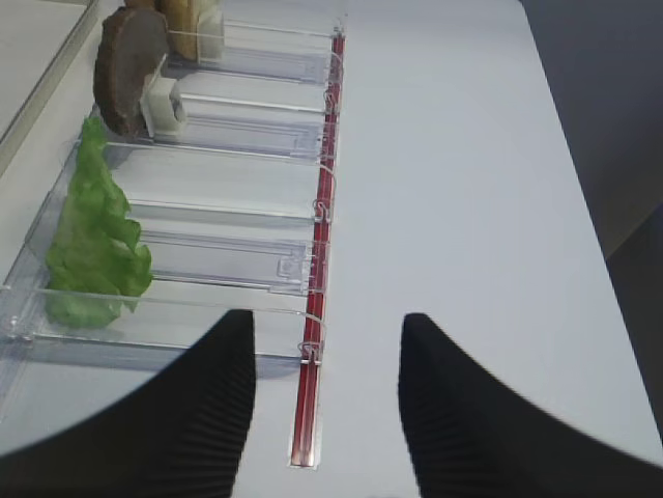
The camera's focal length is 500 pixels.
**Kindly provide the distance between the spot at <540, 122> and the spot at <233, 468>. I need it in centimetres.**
41.8 cm

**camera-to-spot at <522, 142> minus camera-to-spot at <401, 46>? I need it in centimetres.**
-6.9 cm

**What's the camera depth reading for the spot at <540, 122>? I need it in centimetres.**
44.2 cm

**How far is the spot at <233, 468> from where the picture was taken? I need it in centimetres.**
10.3 cm

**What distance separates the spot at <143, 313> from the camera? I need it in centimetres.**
30.7 cm

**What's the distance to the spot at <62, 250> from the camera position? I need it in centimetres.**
27.4 cm

